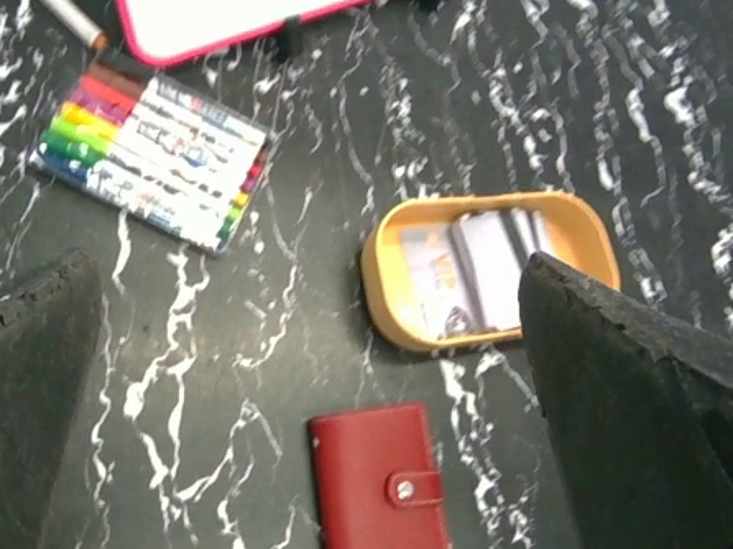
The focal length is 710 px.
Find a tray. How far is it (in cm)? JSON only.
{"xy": [572, 222], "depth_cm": 55.4}
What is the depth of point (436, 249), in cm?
53.5
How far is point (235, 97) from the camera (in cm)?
54.3
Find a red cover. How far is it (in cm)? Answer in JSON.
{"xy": [375, 465], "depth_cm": 44.7}
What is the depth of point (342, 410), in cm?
47.5
